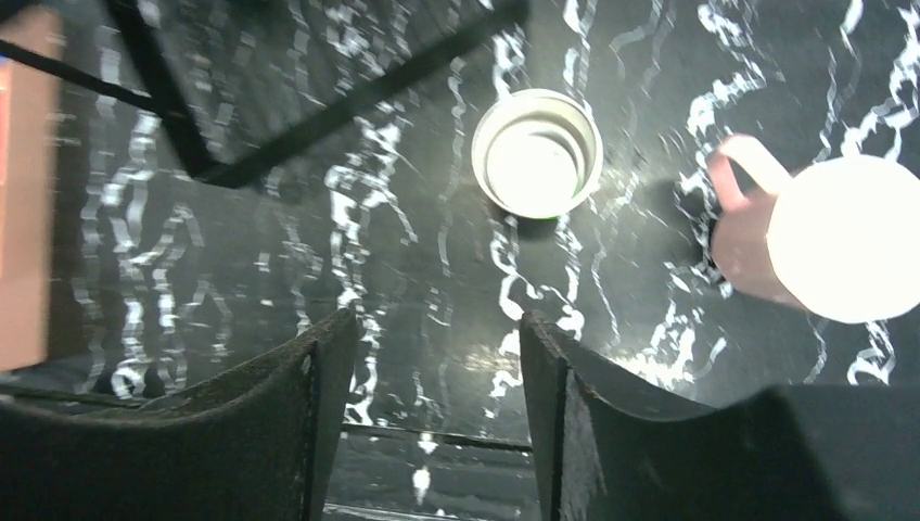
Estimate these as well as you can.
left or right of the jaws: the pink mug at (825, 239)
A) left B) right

B)

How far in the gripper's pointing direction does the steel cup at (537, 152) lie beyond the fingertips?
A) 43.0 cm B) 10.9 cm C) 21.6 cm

C)

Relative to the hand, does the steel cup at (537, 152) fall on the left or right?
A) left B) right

B)

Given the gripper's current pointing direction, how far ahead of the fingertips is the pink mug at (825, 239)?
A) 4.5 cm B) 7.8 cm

B)

